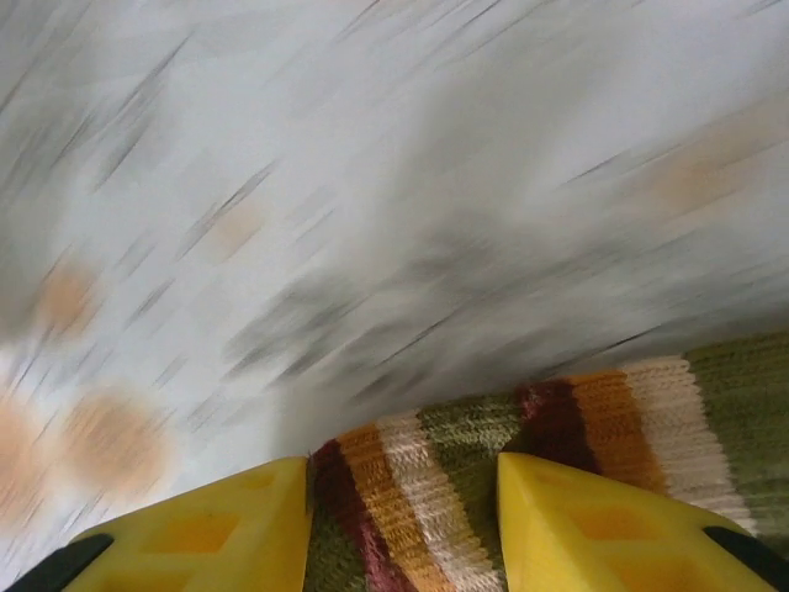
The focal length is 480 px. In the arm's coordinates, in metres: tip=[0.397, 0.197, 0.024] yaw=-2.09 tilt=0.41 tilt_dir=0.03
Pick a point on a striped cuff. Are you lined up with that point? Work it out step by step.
Striped cuff: pixel (488, 495)
Going straight down, the gripper lands at: (404, 479)
Offset right in the picture ≈ 0.016 m
Offset up in the picture ≈ -0.002 m
Picture right, in the arm's axes = (cos(yaw), sin(yaw)) = (cos(-2.09), sin(-2.09)) = (-0.496, -0.868)
Picture up, in the arm's axes = (-sin(yaw), cos(yaw)) = (0.868, -0.496)
Move = offset right * picture right + offset up * picture up = 0.016 * (-0.496, -0.868) + (-0.002) * (0.868, -0.496) = (-0.010, -0.013) m
New position = tip + move = (0.397, 0.197) + (-0.010, -0.013) = (0.387, 0.184) m
Distance to move = sqrt((-0.010)^2 + (-0.013)^2) = 0.016 m
Lined up (within 0.02 m)? 0.016 < 0.02, so yes
